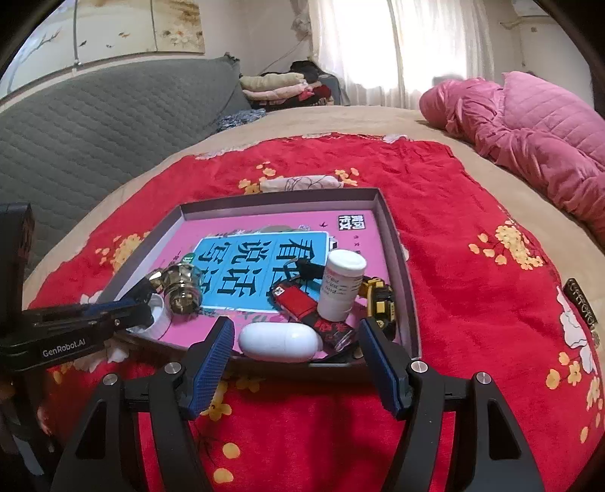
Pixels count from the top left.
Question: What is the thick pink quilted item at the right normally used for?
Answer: It is normally used to keep someone warm in bed.

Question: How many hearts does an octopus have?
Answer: An octopus has three hearts.

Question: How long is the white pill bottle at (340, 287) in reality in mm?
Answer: 52

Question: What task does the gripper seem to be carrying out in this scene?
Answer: Picking up or sorting small items

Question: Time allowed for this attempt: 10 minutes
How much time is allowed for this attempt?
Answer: The attempt is allowed 10 minutes.

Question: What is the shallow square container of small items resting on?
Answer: A red floral cloth

